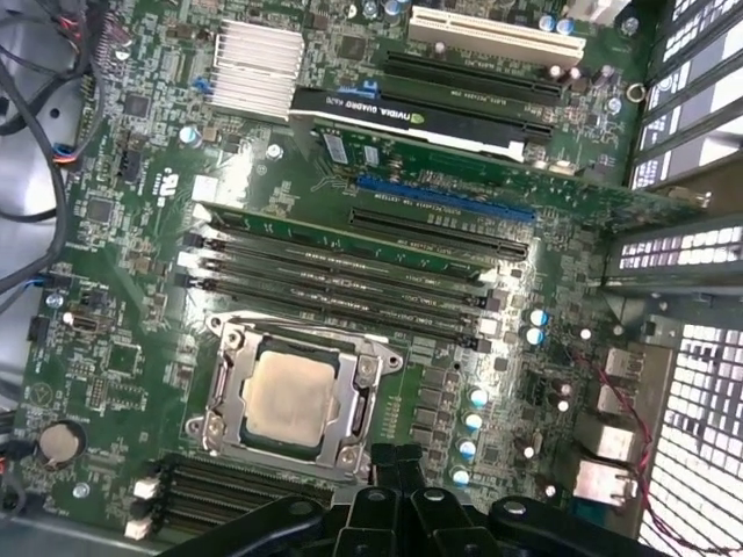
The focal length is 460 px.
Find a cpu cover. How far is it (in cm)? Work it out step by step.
Pixel: (235, 376)
Endpoints: (213, 380), (371, 412)
Apparent span = sqrt((371 - 213)^2 + (412 - 380)^2) = 161 px
Physical span ≈ 8.2 cm
Distance = focal length * physical span / apparent span = 460 * 8.2 / 161 = 23.4 cm
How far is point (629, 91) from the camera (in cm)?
23.2
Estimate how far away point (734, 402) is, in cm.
16.2
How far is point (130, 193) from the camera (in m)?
0.242
